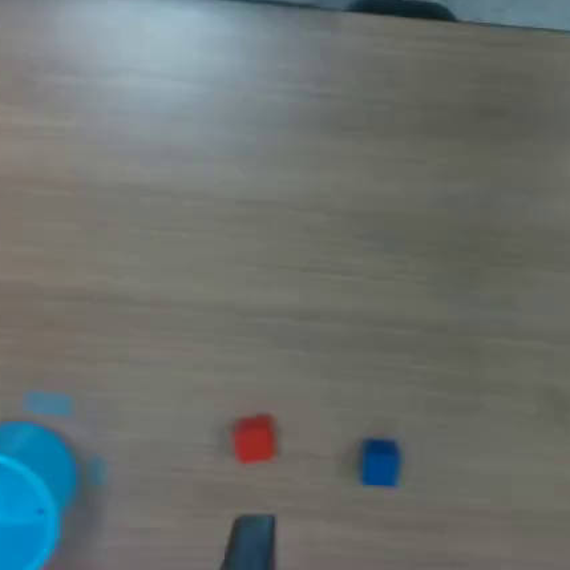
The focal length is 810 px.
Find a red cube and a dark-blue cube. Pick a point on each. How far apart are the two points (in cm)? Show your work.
Red cube: at (254, 440), depth ≈ 58.7 cm
Dark-blue cube: at (381, 453), depth ≈ 59.6 cm
Difference across the image ≈ 9.3 cm
Depth difference = 59.6 - 58.7 = 0.9 cm
Straight-line distance = √(difference across the image² + depth difference²) = √(9.3² + 0.9²) = 9.3 cm
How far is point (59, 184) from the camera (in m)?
0.57
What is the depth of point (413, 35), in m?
0.55
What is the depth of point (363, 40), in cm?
55.3
